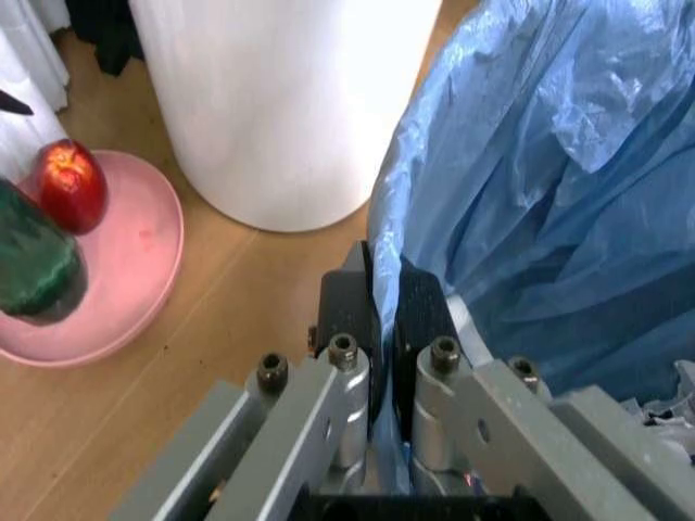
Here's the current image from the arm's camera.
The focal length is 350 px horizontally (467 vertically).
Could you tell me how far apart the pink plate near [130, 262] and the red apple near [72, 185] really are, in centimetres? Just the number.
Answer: 8.5
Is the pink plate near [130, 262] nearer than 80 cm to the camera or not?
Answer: yes
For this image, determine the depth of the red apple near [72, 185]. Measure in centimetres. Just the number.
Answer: 38.0
